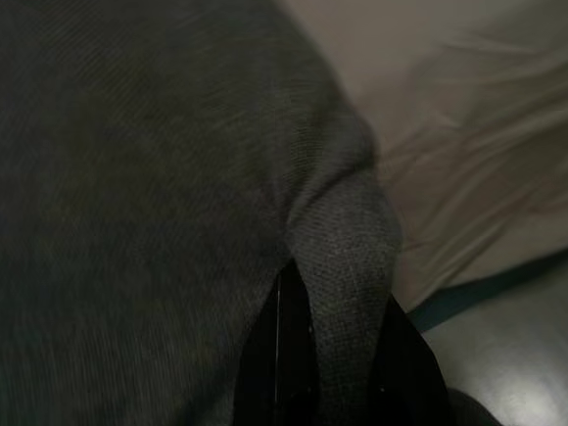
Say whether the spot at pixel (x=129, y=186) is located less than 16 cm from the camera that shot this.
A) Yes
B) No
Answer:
A
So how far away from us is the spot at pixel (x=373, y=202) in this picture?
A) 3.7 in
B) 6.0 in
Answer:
A
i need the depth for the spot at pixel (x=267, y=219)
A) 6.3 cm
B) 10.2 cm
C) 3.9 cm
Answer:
B
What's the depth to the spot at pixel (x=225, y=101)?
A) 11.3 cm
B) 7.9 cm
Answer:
A
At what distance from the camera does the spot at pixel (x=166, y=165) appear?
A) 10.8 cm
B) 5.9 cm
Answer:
A
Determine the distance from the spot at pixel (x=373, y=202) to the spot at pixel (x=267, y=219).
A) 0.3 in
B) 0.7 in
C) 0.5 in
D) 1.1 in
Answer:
D
